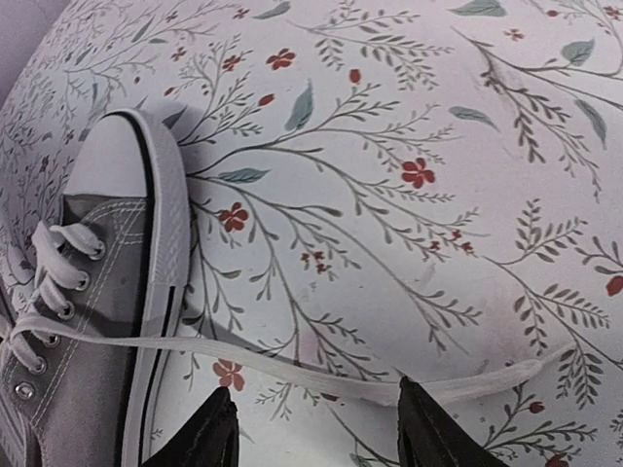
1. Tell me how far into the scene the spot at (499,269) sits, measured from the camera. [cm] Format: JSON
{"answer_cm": 12}
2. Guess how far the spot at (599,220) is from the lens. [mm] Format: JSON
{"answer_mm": 104}
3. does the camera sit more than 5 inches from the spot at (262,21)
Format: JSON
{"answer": true}
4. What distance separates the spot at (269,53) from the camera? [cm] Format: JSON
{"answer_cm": 18}
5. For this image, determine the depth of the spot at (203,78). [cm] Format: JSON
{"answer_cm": 19}
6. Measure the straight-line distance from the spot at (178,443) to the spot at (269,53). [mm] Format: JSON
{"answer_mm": 194}
